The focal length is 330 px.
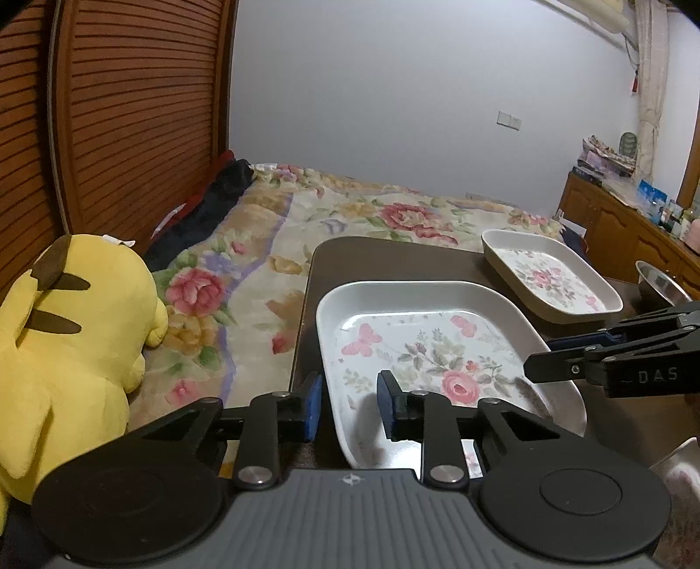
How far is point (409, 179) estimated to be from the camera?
6.187 feet

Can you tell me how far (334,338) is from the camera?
19.2cm

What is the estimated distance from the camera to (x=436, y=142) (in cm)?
174.2

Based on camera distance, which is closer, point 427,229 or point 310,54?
point 427,229

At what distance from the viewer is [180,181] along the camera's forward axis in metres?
0.762

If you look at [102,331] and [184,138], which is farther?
[184,138]

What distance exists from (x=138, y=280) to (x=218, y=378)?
18.4cm

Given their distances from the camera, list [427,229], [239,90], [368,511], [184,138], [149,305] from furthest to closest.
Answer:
[239,90] > [427,229] > [184,138] > [149,305] > [368,511]

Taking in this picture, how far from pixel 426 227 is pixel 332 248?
0.780 meters

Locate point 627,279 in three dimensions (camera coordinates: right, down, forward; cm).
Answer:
(143.1, -13.0, 125.8)

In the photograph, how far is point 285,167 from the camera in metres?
1.143

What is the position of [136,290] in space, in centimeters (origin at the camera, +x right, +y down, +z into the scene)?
(-28.9, -1.8, 36.3)

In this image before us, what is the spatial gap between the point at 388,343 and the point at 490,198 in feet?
6.822

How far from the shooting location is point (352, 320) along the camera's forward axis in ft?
0.683

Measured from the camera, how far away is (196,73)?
0.655m

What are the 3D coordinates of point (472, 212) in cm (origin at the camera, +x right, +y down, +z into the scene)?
(46.5, -36.1, 119.0)

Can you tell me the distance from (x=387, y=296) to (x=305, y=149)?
1837 millimetres

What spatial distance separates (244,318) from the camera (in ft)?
1.759

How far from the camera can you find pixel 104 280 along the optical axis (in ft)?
1.052

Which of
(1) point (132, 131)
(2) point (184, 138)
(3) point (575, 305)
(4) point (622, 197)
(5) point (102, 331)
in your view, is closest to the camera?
(3) point (575, 305)

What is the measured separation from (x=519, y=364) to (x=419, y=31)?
1.944 m

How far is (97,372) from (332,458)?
1.110 feet

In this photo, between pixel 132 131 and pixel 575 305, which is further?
pixel 132 131
